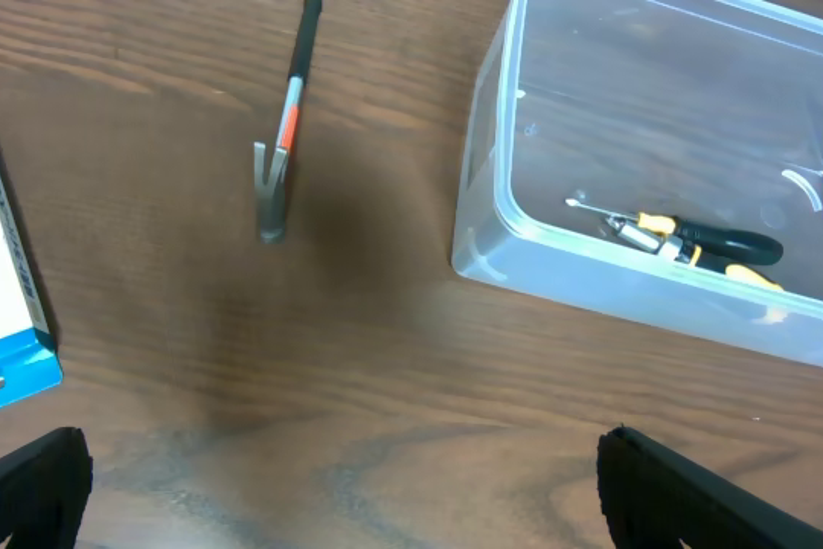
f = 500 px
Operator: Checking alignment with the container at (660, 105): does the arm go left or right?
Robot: Looks like right.
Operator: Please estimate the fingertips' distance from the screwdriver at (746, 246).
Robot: The screwdriver at (746, 246) is 348 millimeters away.
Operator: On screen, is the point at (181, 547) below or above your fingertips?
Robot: The point at (181, 547) appears below the fingertips in the photo.
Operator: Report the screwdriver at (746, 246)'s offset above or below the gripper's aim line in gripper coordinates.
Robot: Shift 53 millimeters down.
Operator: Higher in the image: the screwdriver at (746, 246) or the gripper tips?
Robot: The screwdriver at (746, 246) is higher in the image.
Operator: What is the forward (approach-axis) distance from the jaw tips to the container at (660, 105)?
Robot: Approximately 323 millimeters.
